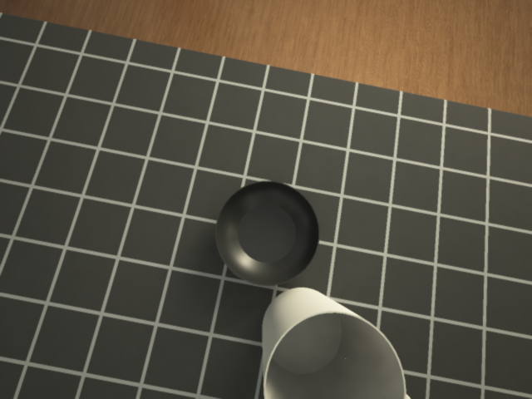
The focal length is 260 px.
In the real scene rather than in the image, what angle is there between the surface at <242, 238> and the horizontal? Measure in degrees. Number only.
2

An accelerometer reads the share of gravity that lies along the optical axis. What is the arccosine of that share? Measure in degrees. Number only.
11

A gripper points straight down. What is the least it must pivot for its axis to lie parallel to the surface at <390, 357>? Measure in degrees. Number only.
1

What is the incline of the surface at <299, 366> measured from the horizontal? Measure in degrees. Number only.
0

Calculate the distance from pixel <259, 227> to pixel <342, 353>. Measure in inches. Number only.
6.1

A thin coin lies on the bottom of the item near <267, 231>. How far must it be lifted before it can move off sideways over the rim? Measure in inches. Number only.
1.0

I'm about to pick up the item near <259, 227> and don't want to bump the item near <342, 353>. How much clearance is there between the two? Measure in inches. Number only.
0.5

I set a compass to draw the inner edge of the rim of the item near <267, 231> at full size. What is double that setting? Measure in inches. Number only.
4.2

